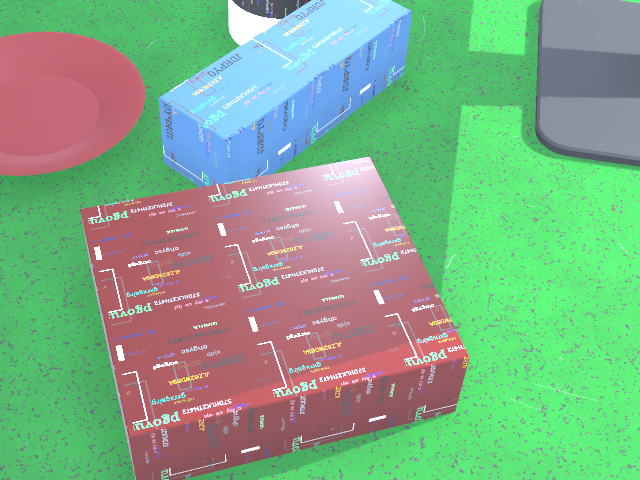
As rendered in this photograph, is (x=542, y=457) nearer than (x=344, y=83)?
Yes

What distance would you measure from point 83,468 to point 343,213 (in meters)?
0.229

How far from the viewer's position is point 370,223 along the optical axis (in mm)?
663

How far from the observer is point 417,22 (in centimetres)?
91.8

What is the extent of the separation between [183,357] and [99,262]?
0.300ft

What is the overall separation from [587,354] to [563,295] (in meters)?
0.051

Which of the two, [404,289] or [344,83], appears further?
[344,83]

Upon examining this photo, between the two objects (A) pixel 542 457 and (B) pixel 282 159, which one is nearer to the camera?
(A) pixel 542 457

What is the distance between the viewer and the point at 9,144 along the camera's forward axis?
77.8 centimetres

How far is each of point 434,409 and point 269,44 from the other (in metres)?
0.316

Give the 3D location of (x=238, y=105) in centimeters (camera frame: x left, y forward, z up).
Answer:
(5.9, 72.8, 9.7)

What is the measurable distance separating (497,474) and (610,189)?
276 mm

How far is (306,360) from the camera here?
1.925 ft

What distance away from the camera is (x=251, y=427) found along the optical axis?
578 millimetres

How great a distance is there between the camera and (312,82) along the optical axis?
2.465 ft

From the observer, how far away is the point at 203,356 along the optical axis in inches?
23.04

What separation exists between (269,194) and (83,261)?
143 millimetres

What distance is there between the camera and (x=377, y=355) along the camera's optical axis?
0.592m

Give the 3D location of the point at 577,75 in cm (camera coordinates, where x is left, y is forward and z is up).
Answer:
(-22.0, 86.1, 14.0)

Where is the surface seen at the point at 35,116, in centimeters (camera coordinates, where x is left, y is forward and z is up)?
(22.6, 80.2, 9.8)

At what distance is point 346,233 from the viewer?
65.6cm
